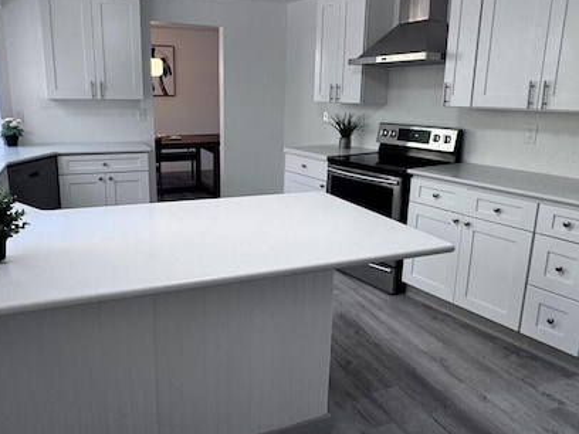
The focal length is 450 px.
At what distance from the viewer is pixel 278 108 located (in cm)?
533

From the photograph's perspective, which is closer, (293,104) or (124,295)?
(124,295)

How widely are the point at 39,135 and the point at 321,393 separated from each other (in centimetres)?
376

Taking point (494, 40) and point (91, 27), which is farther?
point (91, 27)

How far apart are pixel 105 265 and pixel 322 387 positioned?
1066 mm

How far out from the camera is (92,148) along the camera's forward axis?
158 inches

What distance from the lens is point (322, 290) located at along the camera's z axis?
1775 mm

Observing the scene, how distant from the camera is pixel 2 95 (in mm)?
3943

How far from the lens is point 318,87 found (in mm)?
4363

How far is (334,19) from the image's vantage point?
4064 millimetres

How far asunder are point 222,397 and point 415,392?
3.52ft

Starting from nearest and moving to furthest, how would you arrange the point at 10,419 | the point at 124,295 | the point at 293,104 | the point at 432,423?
the point at 124,295
the point at 10,419
the point at 432,423
the point at 293,104

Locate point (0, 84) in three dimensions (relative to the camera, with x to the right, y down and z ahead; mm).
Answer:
(-2637, -1212, 3923)

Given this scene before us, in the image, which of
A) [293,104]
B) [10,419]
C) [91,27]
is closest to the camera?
[10,419]

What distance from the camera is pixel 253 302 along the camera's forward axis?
165 cm

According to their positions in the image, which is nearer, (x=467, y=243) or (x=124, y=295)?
(x=124, y=295)

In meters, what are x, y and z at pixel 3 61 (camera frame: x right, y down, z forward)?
(-2.62, -1.42, 3.93)

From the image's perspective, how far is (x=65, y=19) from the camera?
12.4 ft

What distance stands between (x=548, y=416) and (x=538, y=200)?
1064mm

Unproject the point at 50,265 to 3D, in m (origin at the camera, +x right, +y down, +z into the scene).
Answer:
(-0.70, 0.14, 1.29)

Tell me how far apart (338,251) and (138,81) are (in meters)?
3.41

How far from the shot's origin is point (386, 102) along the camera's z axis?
160 inches

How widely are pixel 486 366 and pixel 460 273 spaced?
61 cm
